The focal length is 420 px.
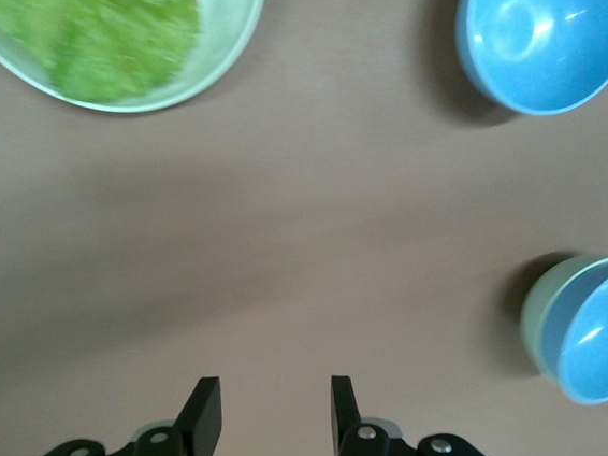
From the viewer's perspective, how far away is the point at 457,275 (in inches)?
15.53

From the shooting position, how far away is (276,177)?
0.343m

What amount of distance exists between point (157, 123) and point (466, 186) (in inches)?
10.49

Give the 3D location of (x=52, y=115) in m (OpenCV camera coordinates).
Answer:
(-0.184, -0.082, 0.303)

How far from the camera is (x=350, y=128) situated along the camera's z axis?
343mm

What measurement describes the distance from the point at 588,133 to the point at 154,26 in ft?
1.233

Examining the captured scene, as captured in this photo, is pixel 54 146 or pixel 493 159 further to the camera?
pixel 493 159

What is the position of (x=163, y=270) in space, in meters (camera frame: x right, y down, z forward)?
(-0.117, 0.036, 0.345)

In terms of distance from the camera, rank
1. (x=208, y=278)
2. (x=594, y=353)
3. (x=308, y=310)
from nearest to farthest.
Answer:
(x=208, y=278) < (x=308, y=310) < (x=594, y=353)

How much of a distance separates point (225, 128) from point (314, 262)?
135mm

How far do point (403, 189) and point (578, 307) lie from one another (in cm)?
17.0

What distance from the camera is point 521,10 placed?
338 millimetres

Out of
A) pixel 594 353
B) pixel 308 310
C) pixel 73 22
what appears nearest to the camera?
pixel 73 22

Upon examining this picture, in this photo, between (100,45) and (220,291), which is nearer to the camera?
(100,45)

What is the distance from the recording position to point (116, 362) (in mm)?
358

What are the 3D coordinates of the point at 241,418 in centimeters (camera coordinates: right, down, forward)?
(-6.1, 18.4, 39.4)

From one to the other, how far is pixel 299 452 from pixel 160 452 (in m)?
0.355

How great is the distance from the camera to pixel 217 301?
360 millimetres

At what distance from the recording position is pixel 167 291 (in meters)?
0.350

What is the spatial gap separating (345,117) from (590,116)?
0.229m

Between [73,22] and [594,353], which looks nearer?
[73,22]

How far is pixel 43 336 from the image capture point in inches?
13.44

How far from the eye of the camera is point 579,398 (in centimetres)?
35.8
